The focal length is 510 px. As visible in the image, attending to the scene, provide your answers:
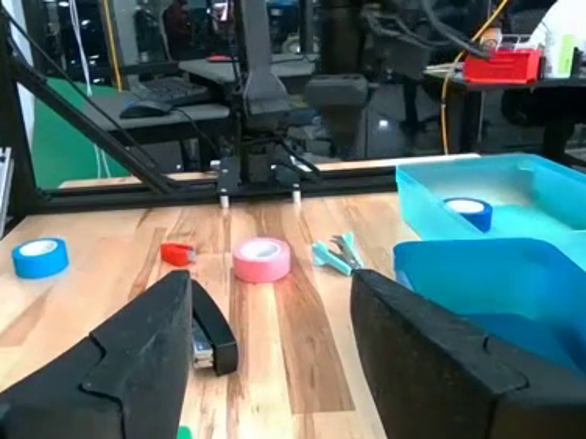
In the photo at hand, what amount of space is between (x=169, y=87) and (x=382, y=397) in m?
1.32

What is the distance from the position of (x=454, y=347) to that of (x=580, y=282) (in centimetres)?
36.5

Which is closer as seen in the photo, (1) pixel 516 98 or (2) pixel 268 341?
(2) pixel 268 341

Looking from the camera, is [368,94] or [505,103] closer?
[368,94]

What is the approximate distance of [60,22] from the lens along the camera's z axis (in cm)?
324.2

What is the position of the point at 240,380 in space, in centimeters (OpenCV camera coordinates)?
(-4.0, 12.1, 38.0)

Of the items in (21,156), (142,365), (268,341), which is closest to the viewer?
(142,365)

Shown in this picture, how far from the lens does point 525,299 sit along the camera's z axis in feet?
1.49

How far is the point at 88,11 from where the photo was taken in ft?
10.67

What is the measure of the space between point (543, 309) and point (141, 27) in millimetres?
3445

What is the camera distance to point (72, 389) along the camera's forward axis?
5.8 cm

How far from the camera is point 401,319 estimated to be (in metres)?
0.09

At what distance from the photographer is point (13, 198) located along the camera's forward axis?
2.328 ft

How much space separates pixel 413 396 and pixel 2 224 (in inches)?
28.11

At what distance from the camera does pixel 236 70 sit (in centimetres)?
72.9

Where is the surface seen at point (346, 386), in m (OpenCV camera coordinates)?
(0.037, 0.121, 0.376)

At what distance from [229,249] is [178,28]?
3162mm

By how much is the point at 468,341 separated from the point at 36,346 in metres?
0.43

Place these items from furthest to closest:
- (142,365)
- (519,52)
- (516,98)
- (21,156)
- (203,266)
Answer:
(516,98)
(519,52)
(21,156)
(203,266)
(142,365)

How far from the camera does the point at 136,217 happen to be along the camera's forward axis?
2.340 feet

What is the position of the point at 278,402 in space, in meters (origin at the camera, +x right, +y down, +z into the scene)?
(-0.012, 0.128, 0.359)

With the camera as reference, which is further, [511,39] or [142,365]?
[511,39]

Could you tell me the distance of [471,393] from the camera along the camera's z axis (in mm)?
68
